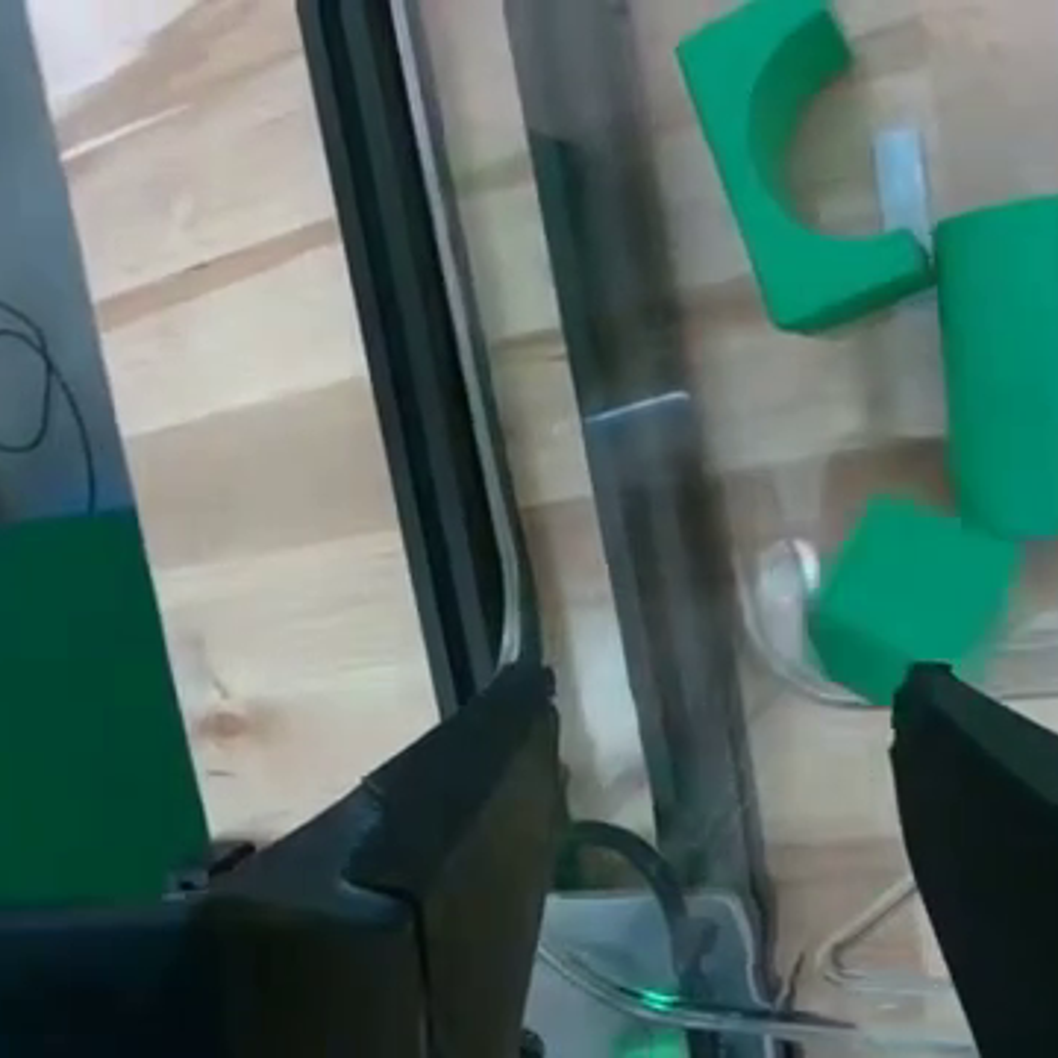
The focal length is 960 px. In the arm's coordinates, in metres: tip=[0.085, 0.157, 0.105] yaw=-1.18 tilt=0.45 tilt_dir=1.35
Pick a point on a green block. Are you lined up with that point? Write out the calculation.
Green block: at (915, 583)
Going straight down, the gripper lands at: (861, 590)
Gap right in the image ≈ 0.011 m
Gap up in the image ≈ 0.002 m
Image right, in the arm's axes = (cos(yaw), sin(yaw)) = (cos(-1.18), sin(-1.18)) = (0.381, -0.925)
Image up, in the arm's axes = (-sin(yaw), cos(yaw)) = (0.925, 0.381)
Move = gap right × image right + gap up × image up = 0.011 × (0.381, -0.925) + 0.002 × (0.925, 0.381) = (0.006, -0.009) m
Goal = tip + move = (0.085, 0.157) + (0.006, -0.009) = (0.091, 0.148) m
Length of the move = √(0.006² + (-0.009)²) = 0.011 m
Lined up (within 0.02 m)? 0.011 < 0.02, so yes
